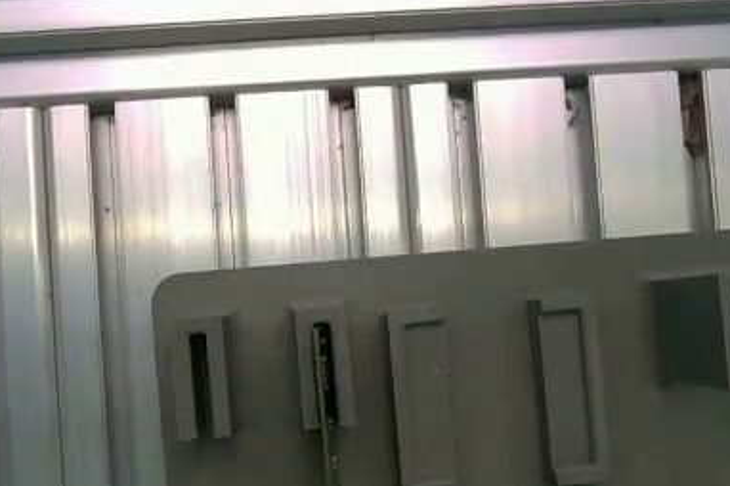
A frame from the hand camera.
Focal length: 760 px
Input: Set the gripper width for the grey plastic holder block at pixel (x=574, y=446): how wide is it? Measure in centimeters. A rough figure will do. Just the number.
Output: 2
Input: How long does the grey plastic holder block at pixel (x=574, y=446) measure from end to end? Measure in centimeters. A rough figure will do. Just the number.
Output: 6
Input: Report the depth value at the grey plastic holder block at pixel (x=574, y=446). Measure in centimeters. A rough figure will do. Just the number.
Output: 23
